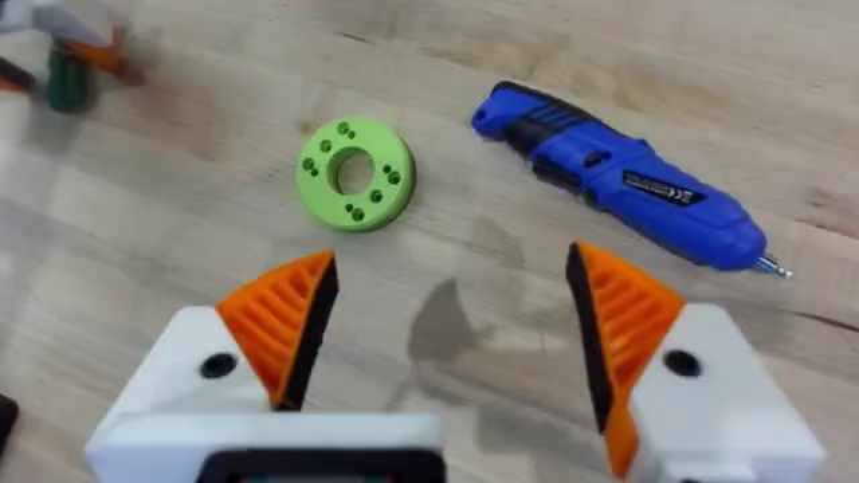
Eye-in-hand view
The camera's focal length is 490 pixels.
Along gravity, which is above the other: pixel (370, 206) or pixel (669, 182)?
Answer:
Pixel (669, 182) is higher.
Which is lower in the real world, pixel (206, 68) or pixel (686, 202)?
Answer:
Pixel (206, 68) is lower.
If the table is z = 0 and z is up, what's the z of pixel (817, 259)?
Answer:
It's 0.0 cm up.
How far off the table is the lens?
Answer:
It's 36.5 cm up.
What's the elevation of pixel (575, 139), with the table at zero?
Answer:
It's 3.8 cm up.
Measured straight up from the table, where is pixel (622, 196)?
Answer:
It's 4.0 cm up.
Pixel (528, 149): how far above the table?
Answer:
It's 2.9 cm up.
